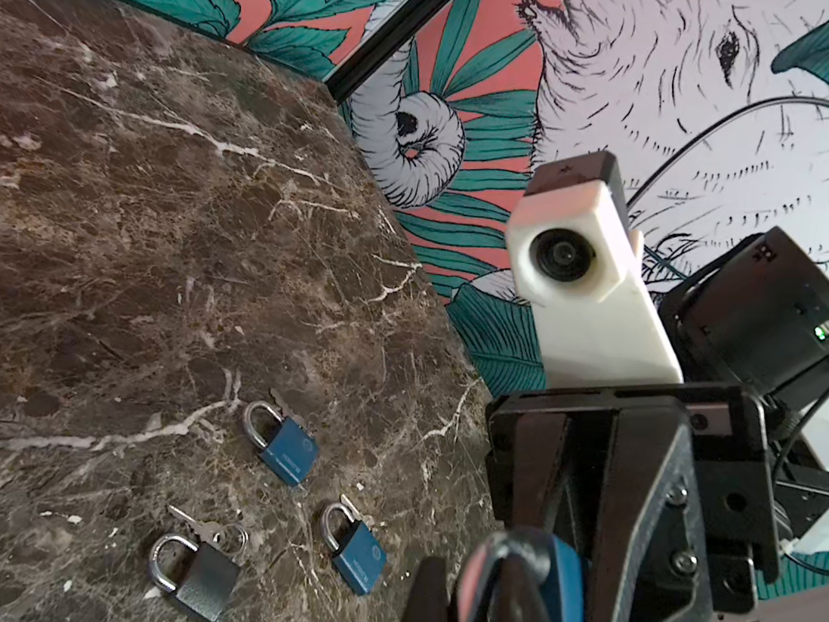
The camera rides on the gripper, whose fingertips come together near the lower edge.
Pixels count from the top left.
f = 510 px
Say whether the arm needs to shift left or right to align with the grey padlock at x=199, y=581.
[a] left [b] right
[a]
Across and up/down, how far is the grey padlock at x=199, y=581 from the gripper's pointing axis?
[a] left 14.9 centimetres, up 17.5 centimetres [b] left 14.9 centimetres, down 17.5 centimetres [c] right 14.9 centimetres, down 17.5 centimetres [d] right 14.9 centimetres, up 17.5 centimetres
[b]
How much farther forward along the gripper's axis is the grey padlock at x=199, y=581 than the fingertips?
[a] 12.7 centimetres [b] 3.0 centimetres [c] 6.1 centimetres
[a]
